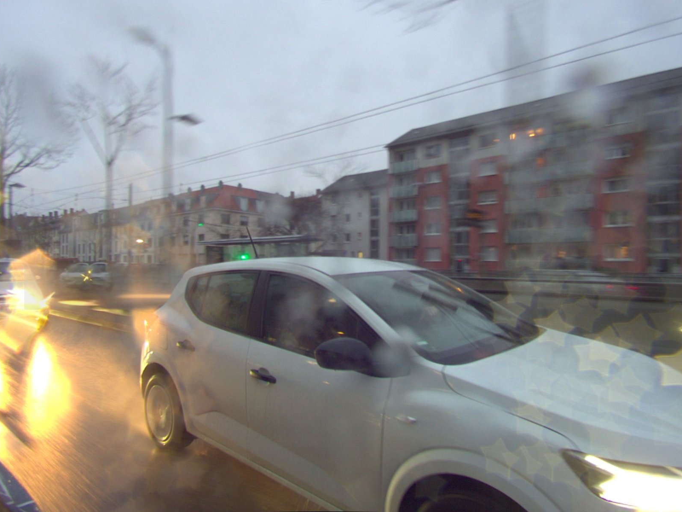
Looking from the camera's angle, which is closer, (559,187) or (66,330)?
(66,330)

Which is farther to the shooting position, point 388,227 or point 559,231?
point 388,227

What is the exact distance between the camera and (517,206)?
128ft

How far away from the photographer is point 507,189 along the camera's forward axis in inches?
1551

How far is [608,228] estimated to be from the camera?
34.3 meters

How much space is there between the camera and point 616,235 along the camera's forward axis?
33920mm

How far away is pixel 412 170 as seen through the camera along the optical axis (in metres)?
45.4

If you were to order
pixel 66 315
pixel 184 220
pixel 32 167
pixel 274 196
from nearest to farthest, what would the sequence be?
pixel 66 315, pixel 32 167, pixel 184 220, pixel 274 196

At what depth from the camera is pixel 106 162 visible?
13.0m

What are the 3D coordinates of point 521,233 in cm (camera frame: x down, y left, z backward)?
(-194, -1600, -3825)

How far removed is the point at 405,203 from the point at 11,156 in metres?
35.4

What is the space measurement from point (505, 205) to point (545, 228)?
4.06 metres

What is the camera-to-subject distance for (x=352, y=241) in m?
57.6

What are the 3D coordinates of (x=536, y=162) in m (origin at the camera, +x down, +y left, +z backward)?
(-8.20, -17.67, -38.87)

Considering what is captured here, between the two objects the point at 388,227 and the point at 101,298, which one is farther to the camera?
the point at 388,227

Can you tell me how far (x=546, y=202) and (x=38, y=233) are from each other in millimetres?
59544

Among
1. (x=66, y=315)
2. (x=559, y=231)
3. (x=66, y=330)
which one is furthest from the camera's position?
(x=559, y=231)

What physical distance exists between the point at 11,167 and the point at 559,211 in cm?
4048

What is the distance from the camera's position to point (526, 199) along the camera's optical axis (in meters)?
37.9

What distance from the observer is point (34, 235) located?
5440cm

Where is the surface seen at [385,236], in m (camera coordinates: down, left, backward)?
(-2.40, -5.73, -54.20)

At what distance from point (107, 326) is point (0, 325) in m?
3.18

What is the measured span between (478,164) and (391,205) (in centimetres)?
1021
